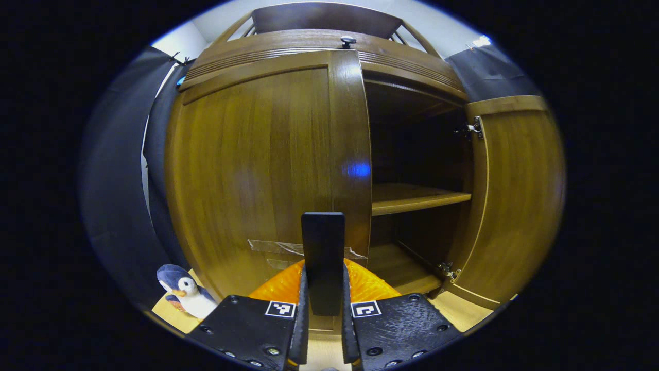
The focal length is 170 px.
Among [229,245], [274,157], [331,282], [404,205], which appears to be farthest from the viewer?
[404,205]

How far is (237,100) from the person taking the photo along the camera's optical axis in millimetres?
147

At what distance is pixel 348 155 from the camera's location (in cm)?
15.1

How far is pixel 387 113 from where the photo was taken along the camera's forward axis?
0.353m

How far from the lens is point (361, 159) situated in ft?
0.493

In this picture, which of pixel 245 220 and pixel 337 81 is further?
pixel 245 220

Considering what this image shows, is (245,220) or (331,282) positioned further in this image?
(245,220)

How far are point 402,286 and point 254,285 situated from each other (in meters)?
0.354

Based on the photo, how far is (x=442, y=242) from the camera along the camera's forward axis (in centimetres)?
31.2

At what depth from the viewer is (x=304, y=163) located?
0.157 m

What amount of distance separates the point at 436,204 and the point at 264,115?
0.890ft

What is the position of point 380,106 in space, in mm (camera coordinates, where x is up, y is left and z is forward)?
(198, -115, 300)

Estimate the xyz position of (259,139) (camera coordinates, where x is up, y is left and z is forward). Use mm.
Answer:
(57, 70, 154)

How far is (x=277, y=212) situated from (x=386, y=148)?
1.602 ft

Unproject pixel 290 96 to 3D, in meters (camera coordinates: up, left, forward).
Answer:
(0.109, 0.038, 0.145)

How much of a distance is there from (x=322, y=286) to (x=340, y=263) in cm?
3.7

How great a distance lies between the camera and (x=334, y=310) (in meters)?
0.127

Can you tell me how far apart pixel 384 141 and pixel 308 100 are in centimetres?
44.9

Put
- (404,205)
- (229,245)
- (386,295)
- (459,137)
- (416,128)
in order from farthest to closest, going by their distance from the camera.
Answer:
(416,128) > (459,137) > (404,205) > (229,245) > (386,295)

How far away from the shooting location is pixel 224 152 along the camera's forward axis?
0.521 feet

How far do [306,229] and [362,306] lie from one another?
0.280 ft

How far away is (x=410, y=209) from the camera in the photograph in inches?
8.19
